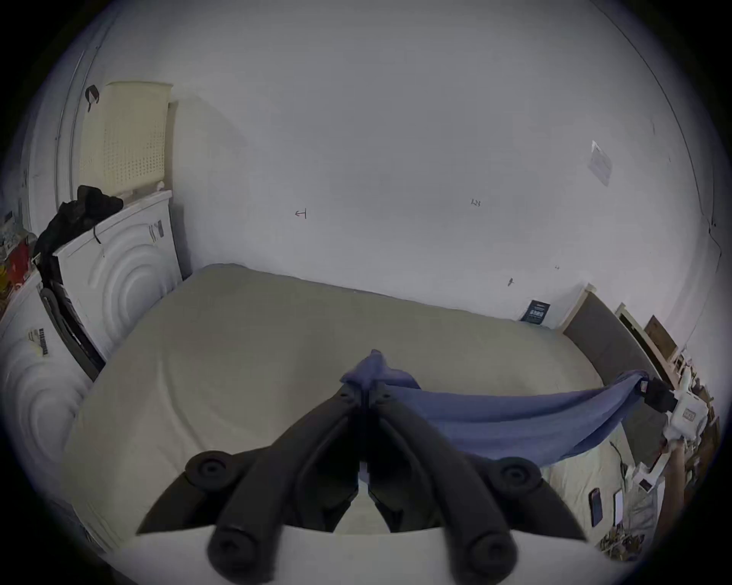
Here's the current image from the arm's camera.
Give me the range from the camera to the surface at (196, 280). approximately 69.2 cm
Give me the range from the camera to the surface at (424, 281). approximately 90.4 cm
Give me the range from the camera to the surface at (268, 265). approximately 88.9 cm
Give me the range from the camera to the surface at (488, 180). approximately 65.9 cm
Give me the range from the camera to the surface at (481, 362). approximately 66.8 cm
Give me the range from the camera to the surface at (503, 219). approximately 73.3 cm
